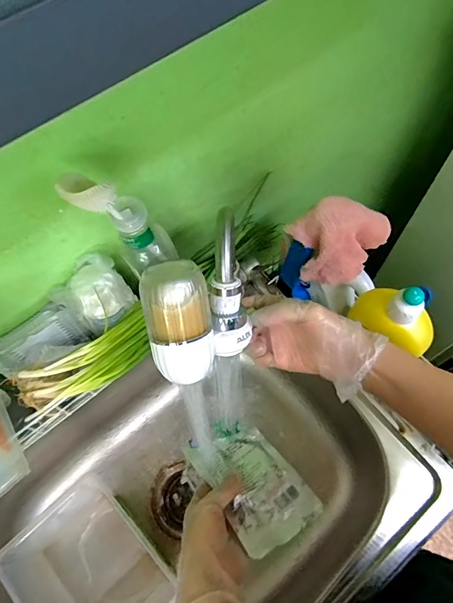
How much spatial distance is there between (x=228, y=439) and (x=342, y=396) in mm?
166

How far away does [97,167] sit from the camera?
0.433 metres

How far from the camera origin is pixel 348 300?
0.616m

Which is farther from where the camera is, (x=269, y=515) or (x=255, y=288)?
(x=255, y=288)

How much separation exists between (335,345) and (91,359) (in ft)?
0.956

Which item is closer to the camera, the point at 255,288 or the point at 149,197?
the point at 149,197

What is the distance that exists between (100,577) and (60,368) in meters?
0.357

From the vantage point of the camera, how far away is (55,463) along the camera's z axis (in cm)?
67.7

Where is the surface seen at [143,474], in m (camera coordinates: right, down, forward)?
(-0.136, 0.284, 0.676)

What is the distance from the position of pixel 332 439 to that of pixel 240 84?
51.7 cm

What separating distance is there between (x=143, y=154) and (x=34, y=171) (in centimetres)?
11.4

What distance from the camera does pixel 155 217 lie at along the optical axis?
53.9 cm

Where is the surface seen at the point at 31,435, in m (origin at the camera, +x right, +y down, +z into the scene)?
(-0.244, 0.167, 0.517)

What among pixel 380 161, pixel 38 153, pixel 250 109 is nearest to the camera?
pixel 38 153

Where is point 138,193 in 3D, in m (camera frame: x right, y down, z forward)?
(-0.104, -0.128, 0.490)

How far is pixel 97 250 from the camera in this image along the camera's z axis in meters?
0.540

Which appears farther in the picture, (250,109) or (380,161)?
(380,161)

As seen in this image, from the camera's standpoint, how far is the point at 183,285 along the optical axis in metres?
0.340

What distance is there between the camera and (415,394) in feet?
1.235

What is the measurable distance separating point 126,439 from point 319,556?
34.4 centimetres

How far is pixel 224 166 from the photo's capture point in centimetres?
53.6

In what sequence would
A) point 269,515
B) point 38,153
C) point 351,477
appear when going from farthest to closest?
point 351,477 > point 269,515 > point 38,153

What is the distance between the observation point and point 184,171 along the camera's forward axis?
509mm
